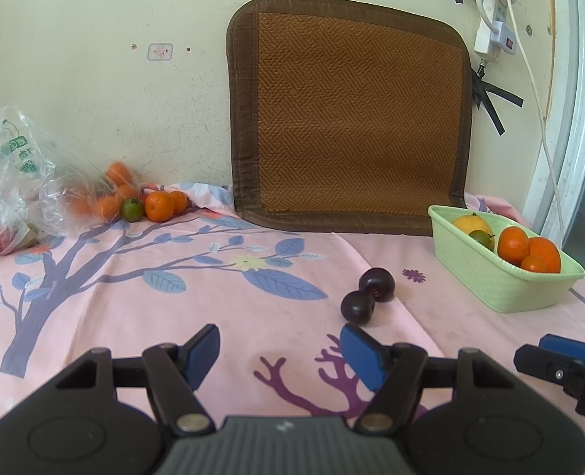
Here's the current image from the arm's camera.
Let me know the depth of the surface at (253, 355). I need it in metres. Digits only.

0.174

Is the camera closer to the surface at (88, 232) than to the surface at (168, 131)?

yes

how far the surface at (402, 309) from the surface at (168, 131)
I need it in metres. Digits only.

0.359

